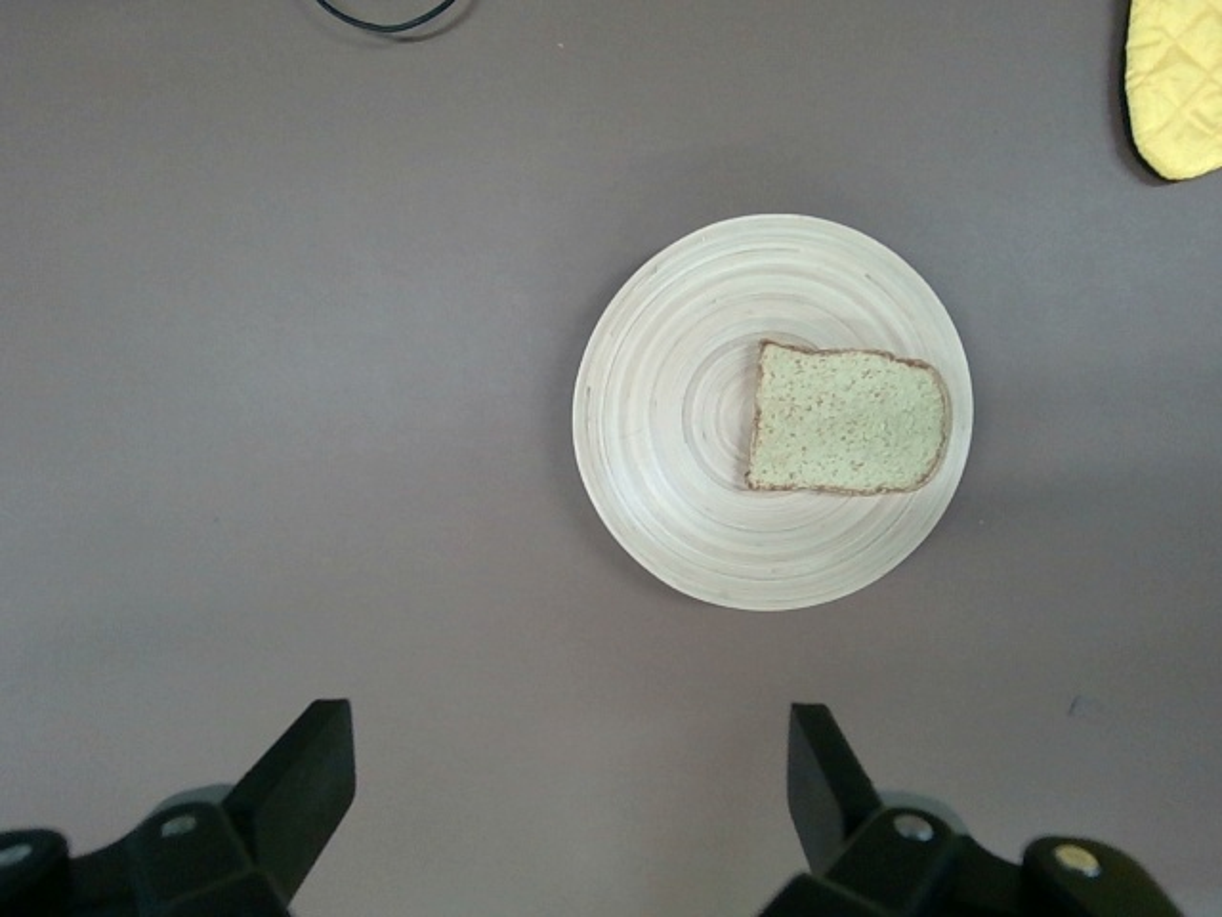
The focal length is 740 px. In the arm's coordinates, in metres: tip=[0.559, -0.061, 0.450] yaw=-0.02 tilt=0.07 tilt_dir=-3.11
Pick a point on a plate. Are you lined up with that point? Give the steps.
Plate: pixel (663, 400)
Going straight down, the gripper lands at: (641, 494)
Offset right in the image ~ 0.019 m
Offset up in the image ~ 0.074 m
Image right, in the arm's axes = (cos(yaw), sin(yaw)) = (cos(-0.02), sin(-0.02)) = (1.000, -0.020)
Image up, in the arm's axes = (-sin(yaw), cos(yaw)) = (0.020, 1.000)
Move = offset right * image right + offset up * image up = 0.019 * (1.000, -0.020) + 0.074 * (0.020, 1.000) = (0.020, 0.074) m
Goal = tip + move = (0.559, -0.061) + (0.020, 0.074) = (0.579, 0.013) m
Distance to move = sqrt(0.020**2 + 0.074**2) = 0.077 m
Lined up (within 0.02 m)? 0.077 >= 0.02, so no
